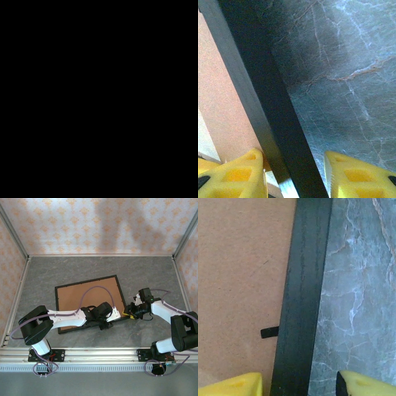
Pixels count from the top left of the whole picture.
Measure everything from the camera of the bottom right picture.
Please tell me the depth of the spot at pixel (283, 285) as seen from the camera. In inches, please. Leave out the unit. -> 5.2
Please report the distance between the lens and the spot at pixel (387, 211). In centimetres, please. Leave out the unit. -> 13.7
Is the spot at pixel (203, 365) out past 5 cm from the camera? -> yes
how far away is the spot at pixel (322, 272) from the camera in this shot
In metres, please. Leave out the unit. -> 0.126
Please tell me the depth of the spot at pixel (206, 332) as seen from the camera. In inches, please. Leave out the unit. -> 5.2
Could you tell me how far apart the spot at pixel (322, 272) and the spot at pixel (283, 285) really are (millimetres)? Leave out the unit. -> 24
